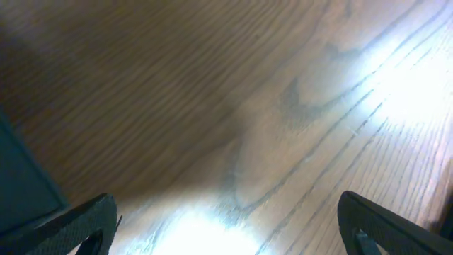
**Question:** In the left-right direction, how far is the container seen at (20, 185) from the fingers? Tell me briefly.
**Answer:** Just about 11.8 cm to the left.

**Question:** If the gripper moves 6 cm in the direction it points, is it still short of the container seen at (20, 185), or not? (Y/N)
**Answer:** N.

